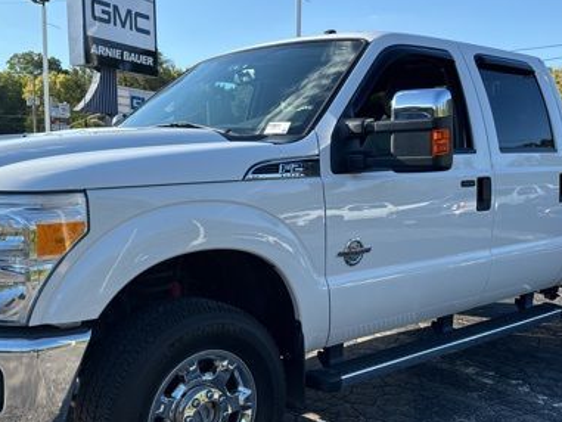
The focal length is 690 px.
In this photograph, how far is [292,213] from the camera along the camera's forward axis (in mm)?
3034

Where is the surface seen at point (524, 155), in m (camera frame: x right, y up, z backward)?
(1.53, 0.34, -4.43)

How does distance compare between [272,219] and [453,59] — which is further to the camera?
[453,59]

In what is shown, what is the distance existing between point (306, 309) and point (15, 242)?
1.35 metres

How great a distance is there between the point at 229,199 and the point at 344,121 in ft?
2.52

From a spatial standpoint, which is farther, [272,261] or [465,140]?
[465,140]

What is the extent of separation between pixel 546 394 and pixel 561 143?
1.71 meters

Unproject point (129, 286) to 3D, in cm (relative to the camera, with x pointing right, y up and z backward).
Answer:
(-64, -32, -286)

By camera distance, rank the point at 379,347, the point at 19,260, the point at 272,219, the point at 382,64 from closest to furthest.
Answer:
1. the point at 19,260
2. the point at 272,219
3. the point at 382,64
4. the point at 379,347

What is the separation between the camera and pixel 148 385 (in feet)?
8.27

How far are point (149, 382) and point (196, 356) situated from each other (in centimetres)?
25

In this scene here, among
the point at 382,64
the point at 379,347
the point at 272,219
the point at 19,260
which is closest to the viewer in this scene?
the point at 19,260

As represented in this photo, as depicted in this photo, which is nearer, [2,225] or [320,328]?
[2,225]

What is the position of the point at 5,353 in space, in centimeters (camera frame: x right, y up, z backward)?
(-92, -47, -223)

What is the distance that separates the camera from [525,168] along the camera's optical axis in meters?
4.41

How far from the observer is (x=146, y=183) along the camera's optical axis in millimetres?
2573

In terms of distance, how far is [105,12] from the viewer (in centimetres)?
1220

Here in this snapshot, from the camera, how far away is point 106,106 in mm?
12610

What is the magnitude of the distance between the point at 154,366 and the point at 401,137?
144 cm

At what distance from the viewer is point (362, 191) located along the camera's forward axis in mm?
3302

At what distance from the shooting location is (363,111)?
143 inches

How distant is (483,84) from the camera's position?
4.32 m

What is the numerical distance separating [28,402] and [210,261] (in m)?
1.07
